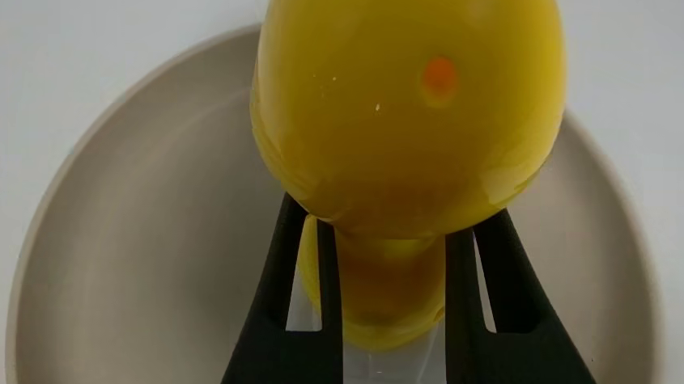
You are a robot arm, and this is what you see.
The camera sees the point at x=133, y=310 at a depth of 20.2 cm.
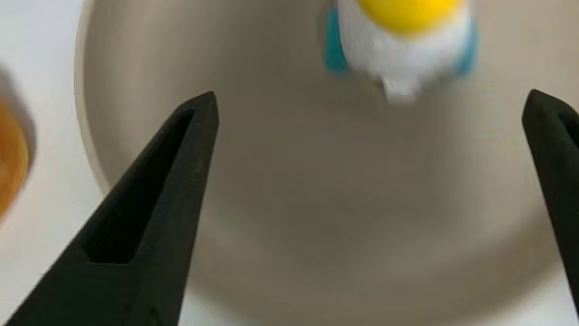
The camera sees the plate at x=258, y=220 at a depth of 21.2 cm.
